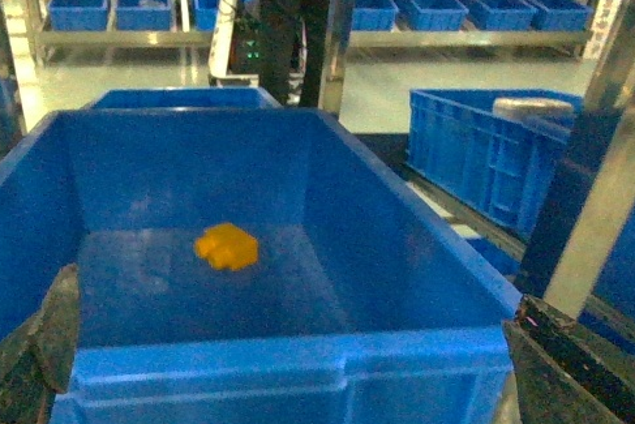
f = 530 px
Input: Before grasping the deep blue bin near 330,372, what lateral and vertical alignment move is needed? Give it in centimeters. No need to be exact.
Output: right 3cm, down 12cm
Input: Measured only along the gripper's pointing direction, how far away from the fingertips is the deep blue bin near 330,372? Give it in centimeters. No need to be exact.
Output: 9cm
